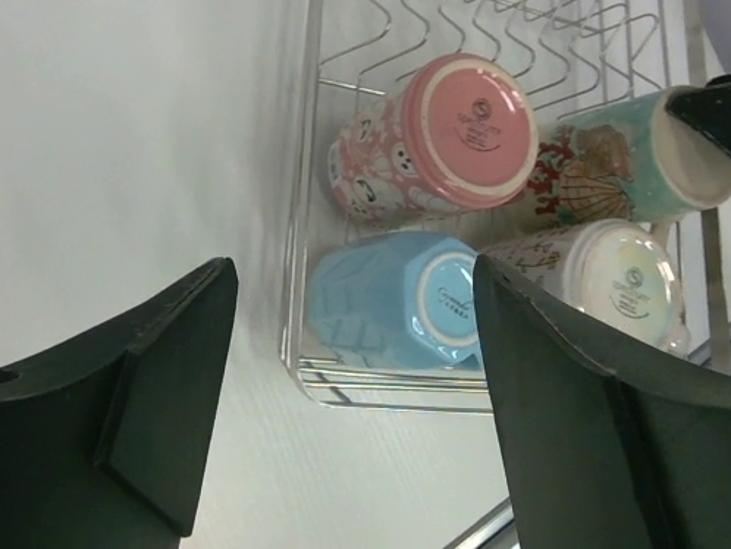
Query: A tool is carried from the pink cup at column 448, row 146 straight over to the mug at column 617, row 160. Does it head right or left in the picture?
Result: Right
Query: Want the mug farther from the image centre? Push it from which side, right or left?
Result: Left
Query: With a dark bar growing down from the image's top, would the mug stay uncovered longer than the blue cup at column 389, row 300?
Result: No
